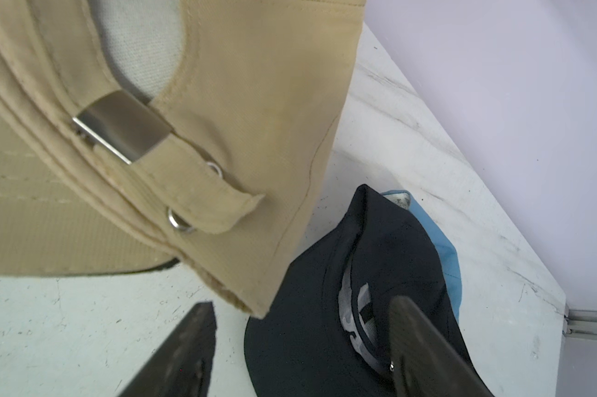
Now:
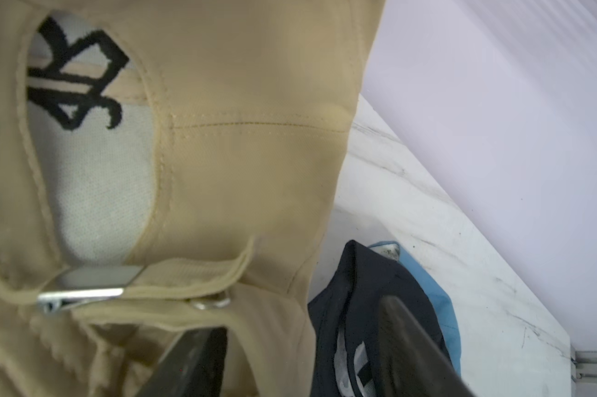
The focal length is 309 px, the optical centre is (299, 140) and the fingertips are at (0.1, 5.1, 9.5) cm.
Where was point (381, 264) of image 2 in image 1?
[391, 211]
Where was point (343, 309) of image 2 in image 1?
[350, 250]
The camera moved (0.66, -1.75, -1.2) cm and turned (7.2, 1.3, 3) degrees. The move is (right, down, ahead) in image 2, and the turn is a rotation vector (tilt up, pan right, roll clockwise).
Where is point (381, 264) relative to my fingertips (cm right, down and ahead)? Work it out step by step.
Same point in image 1: (391, 211)
Lens distortion: small, but non-square pixels can throw off triangulation
Depth by eye: about 30.5 cm
Right of the camera: about 8.1 cm
Down from the camera: about 11.5 cm
Offset = (right, down, depth) - fingertips = (8.1, 11.5, 30.5) - (0.1, 5.1, 9.5) = (8.0, 6.4, 21.0) cm
Is that point where the fingertips would close? no
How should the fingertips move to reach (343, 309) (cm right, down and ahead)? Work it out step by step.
Same point in image 1: (350, 250)
Lens distortion: small, but non-square pixels can throw off triangulation
Depth by eye: about 28.2 cm
Right of the camera: about 4.0 cm
Down from the camera: about 14.4 cm
Offset = (right, down, depth) - fingertips = (4.0, 14.4, 28.2) - (0.1, 5.1, 9.5) = (3.9, 9.3, 18.7) cm
Is that point where the fingertips would close? no
